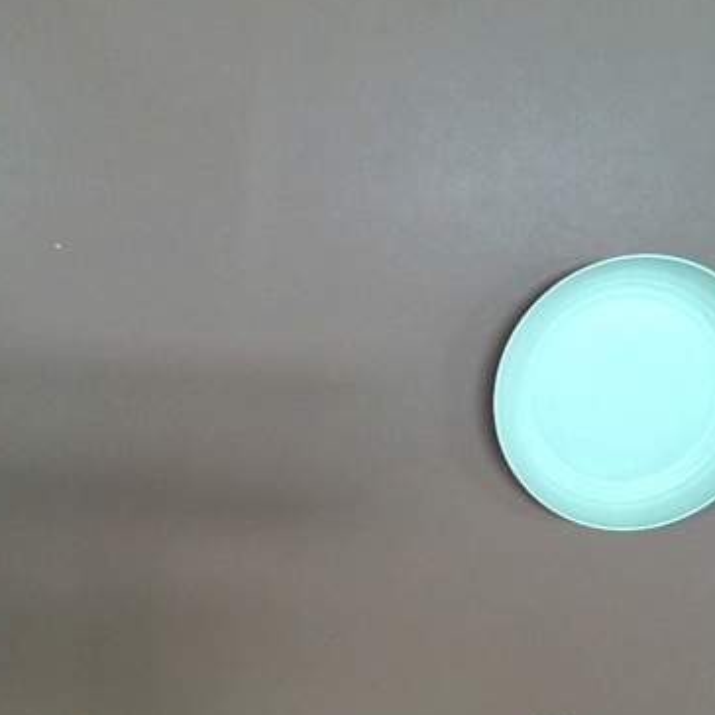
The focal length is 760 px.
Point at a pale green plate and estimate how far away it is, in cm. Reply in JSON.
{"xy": [637, 380], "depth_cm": 62.1}
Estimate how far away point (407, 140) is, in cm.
58.8
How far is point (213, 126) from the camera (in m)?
0.593
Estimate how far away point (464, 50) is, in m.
0.569
